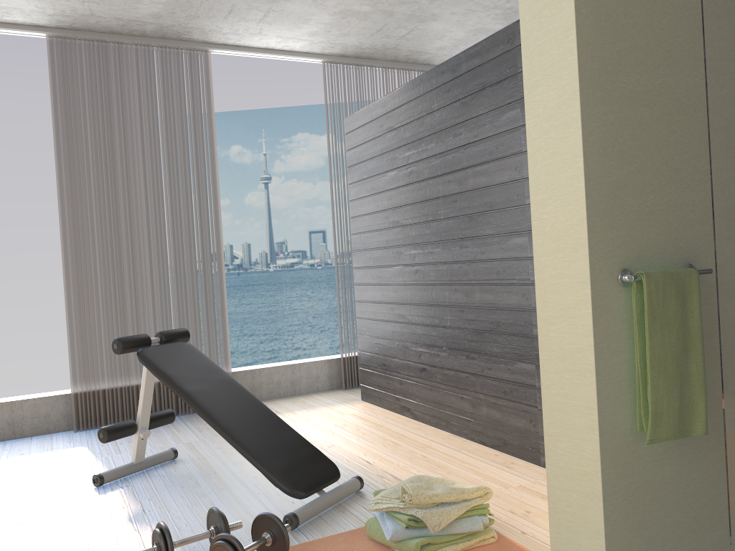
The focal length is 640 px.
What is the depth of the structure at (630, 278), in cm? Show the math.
Opposite edges: (618, 277), (713, 270)
True span ~ 24.5 cm
Apparent span = sqrt((713 - 618)**2 + (277 - 270)**2) = 95 px
Depth = focal length * true span / apparent span = 640 * 24.5 / 95 = 165.1 cm
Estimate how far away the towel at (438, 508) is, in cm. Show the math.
Opposite edges: (369, 509), (492, 493)
True span ~ 46.8 cm
Apparent span = sqrt((492 - 369)**2 + (509 - 493)**2) = 124 px
Depth = focal length * true span / apparent span = 640 * 46.8 / 124 = 241.5 cm
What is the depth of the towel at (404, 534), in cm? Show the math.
Opposite edges: (374, 516), (487, 521)
True span ~ 42.6 cm
Apparent span = sqrt((487 - 374)**2 + (521 - 516)**2) = 113 px
Depth = focal length * true span / apparent span = 640 * 42.6 / 113 = 241.3 cm
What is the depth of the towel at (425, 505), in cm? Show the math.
Opposite edges: (369, 508), (491, 491)
True span ~ 46.2 cm
Apparent span = sqrt((491 - 369)**2 + (508 - 491)**2) = 123 px
Depth = focal length * true span / apparent span = 640 * 46.2 / 123 = 240.4 cm
